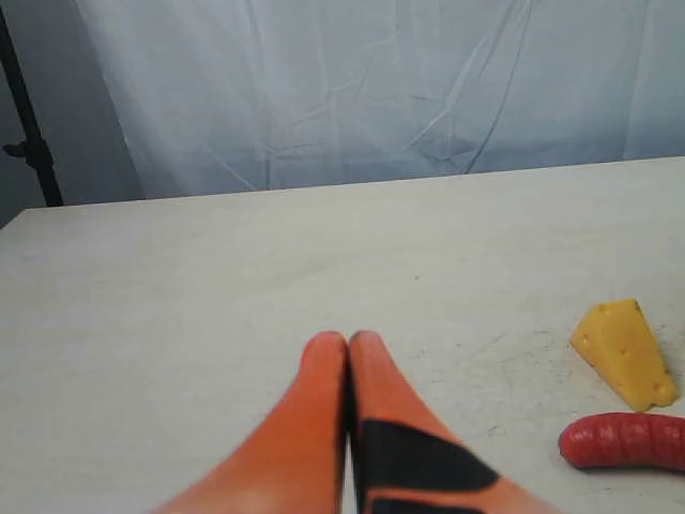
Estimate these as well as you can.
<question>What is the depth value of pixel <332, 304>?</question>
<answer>18.3 in</answer>
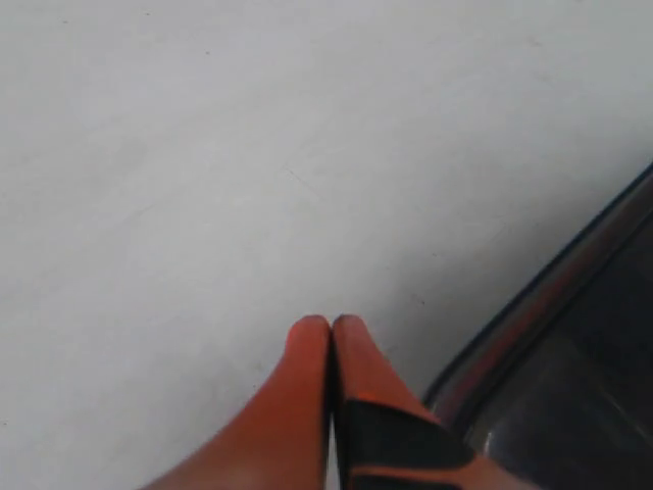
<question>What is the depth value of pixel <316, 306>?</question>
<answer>7.6 in</answer>
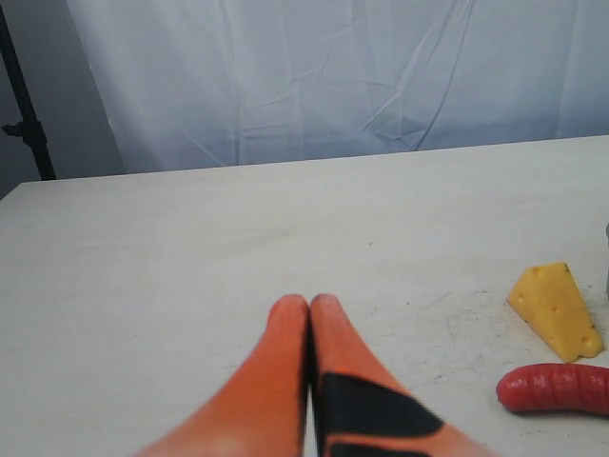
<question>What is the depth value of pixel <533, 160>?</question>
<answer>25.1 in</answer>
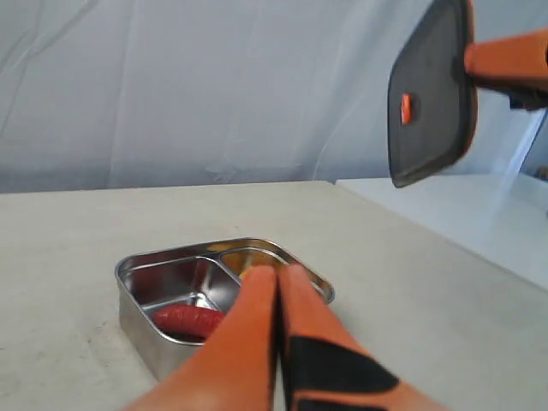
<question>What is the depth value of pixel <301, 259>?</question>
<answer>27.2 in</answer>
